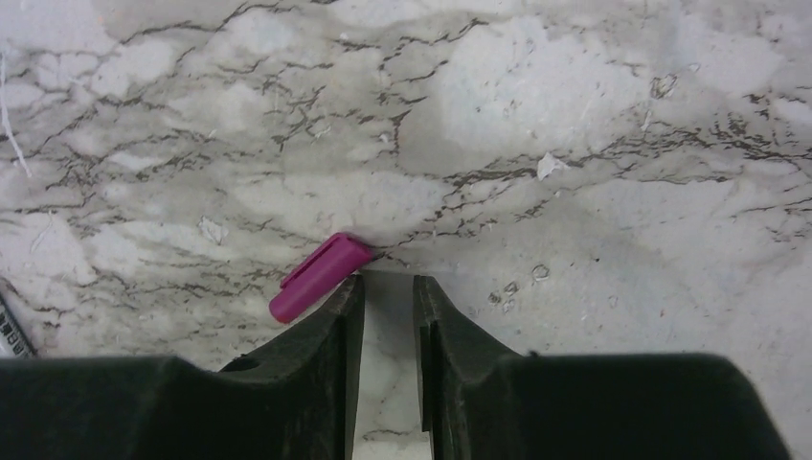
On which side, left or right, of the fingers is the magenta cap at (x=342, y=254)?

left

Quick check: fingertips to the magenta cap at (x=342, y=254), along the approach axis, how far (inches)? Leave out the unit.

0.2

